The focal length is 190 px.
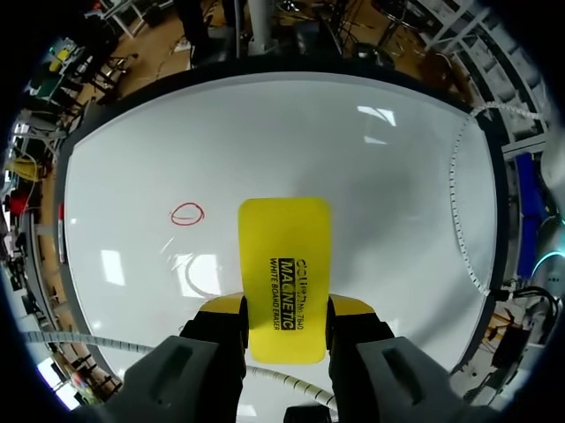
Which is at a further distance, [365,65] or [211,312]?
[365,65]

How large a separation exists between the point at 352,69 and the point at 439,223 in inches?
9.12

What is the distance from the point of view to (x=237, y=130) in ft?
0.58

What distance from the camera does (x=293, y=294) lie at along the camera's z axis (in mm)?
87

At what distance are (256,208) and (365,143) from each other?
0.15m

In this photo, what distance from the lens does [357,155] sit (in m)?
0.18

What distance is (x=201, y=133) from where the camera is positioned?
176 millimetres

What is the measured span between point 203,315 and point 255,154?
0.496ft

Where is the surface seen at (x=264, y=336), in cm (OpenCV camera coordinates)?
(-1.3, 6.7, 8.7)

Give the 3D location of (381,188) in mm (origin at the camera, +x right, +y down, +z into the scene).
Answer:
(101, -29, 179)

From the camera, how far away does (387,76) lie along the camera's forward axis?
179mm

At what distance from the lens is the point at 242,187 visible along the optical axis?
0.18 metres

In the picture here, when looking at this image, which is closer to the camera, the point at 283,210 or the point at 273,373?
the point at 283,210

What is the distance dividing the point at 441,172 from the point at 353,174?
14.1cm

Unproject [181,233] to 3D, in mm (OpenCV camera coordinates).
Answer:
(-113, 19, 176)

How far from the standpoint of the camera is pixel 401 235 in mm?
180

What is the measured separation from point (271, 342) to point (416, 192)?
211mm

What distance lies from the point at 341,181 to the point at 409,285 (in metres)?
0.15

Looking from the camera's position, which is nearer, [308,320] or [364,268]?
[308,320]

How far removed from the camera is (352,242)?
0.587ft

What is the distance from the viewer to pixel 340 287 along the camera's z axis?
17.9 centimetres
